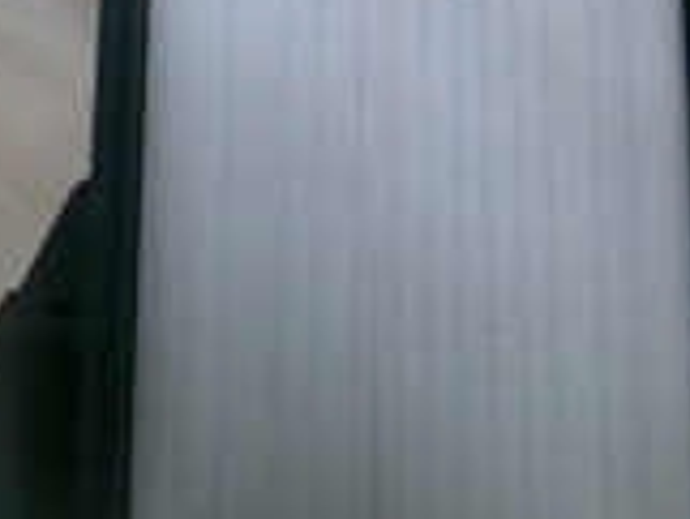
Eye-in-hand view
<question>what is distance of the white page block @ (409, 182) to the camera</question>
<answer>Approximately 7.0 cm</answer>
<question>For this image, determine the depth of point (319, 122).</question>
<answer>Approximately 7.0 cm</answer>
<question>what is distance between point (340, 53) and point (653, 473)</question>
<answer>Approximately 3.8 cm</answer>
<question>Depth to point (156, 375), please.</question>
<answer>Approximately 6.8 cm</answer>
